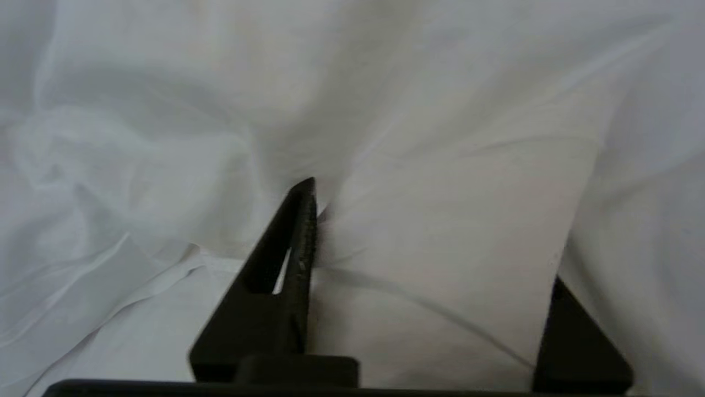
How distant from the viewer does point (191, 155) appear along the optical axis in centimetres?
15.1

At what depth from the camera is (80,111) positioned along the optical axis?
0.510 feet

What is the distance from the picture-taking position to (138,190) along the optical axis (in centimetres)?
15.8

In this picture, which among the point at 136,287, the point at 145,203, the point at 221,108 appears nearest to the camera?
the point at 221,108

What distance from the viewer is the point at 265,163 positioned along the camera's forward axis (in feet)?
0.466

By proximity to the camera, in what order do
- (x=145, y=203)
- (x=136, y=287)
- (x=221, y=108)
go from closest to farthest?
(x=221, y=108) < (x=145, y=203) < (x=136, y=287)

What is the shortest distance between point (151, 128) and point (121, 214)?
0.045 metres

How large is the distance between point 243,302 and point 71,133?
13.1 centimetres

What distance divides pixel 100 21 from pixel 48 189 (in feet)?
0.271

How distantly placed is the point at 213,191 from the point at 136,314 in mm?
86

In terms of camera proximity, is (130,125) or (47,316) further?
(47,316)

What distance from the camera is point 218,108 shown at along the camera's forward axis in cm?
13.6

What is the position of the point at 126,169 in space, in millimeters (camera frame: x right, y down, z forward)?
(-98, -14, 157)

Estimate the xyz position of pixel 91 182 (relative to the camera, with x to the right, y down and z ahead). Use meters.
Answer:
(-0.117, -0.008, 0.161)

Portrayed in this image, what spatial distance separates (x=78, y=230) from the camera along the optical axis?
170 mm

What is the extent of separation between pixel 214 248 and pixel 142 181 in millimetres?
42

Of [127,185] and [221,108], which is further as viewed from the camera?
[127,185]

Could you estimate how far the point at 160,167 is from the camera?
0.508 feet

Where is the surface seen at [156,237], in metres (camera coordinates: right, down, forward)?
(-0.090, 0.017, 0.166)

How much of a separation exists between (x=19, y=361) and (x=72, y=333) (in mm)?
27

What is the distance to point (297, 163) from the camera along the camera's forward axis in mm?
139

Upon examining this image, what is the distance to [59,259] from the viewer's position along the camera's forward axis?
6.90 inches
